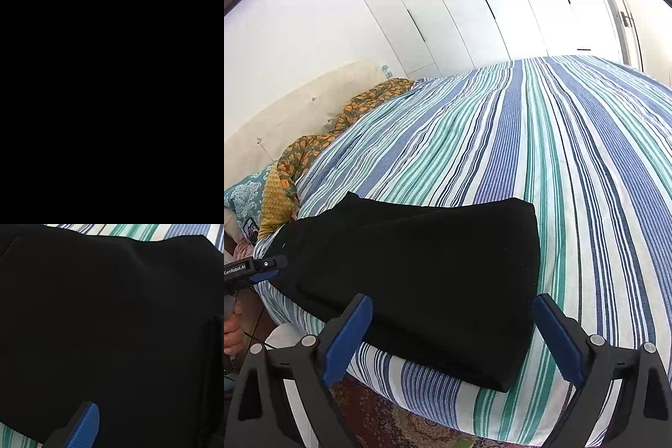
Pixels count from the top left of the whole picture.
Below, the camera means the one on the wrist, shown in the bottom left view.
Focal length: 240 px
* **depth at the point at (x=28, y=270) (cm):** 20.1
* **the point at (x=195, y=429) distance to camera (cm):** 14.8
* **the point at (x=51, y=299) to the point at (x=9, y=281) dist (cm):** 4.3
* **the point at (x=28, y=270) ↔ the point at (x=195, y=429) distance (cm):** 18.5
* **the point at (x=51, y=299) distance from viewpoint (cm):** 19.5
